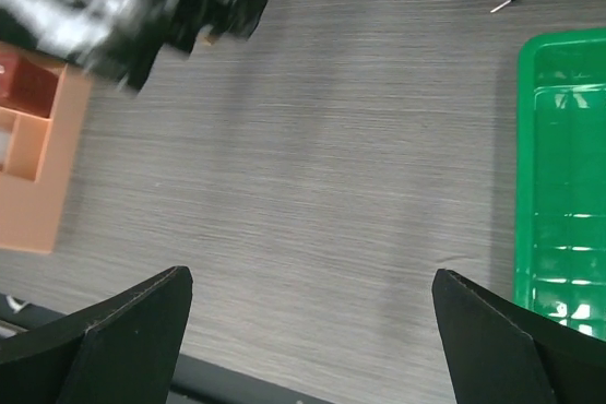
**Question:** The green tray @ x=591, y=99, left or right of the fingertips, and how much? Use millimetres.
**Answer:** right 235

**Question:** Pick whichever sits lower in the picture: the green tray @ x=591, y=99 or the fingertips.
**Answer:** the fingertips

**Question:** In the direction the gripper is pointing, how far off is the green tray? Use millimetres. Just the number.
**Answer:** 232

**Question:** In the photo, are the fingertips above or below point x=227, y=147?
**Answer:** below

